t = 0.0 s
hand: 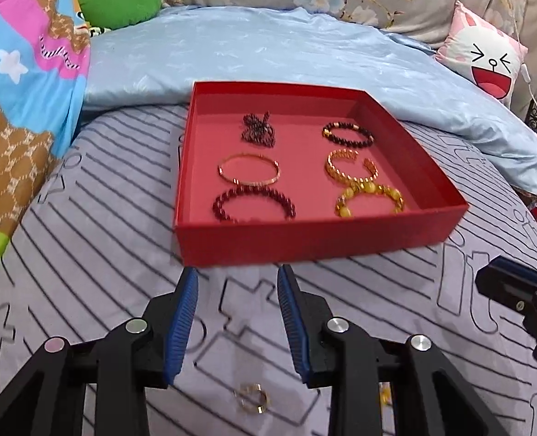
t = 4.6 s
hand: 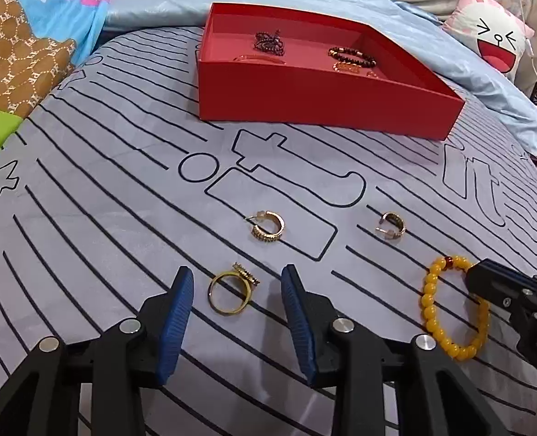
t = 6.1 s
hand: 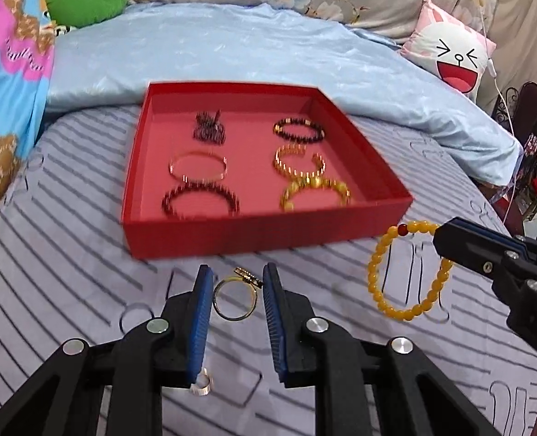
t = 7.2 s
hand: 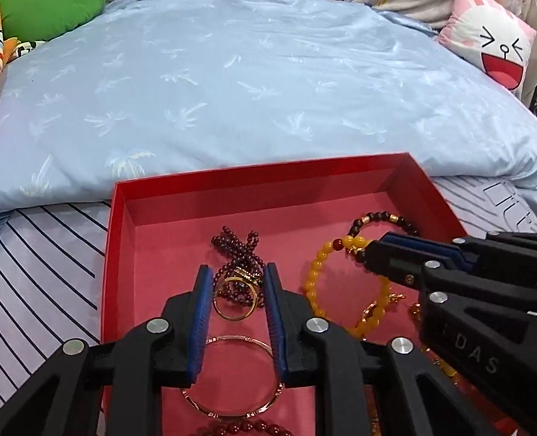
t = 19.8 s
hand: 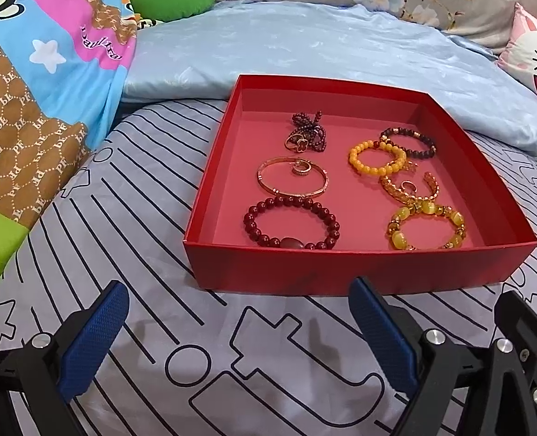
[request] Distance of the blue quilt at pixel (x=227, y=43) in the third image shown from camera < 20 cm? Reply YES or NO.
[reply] NO.
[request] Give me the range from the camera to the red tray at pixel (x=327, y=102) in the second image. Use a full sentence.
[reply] Relative to the camera, the red tray at pixel (x=327, y=102) in the second image sits at a depth of 19.8 cm.
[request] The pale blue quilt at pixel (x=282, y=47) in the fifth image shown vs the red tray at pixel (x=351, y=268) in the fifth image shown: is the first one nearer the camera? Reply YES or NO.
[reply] NO.
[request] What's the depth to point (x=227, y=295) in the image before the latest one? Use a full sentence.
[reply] Relative to the camera, point (x=227, y=295) in the image before the latest one sits at a depth of 17.9 cm.
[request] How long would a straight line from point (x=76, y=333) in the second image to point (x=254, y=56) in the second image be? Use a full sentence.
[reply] The actual distance between point (x=76, y=333) in the second image and point (x=254, y=56) in the second image is close to 31.2 cm.
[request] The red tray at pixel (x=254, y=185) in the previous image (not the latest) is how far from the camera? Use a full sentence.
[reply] Looking through the camera, the red tray at pixel (x=254, y=185) in the previous image (not the latest) is about 20.4 cm away.
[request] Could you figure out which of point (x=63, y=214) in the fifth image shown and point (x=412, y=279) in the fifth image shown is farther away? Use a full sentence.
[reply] Of point (x=63, y=214) in the fifth image shown and point (x=412, y=279) in the fifth image shown, the camera is farther from point (x=63, y=214) in the fifth image shown.
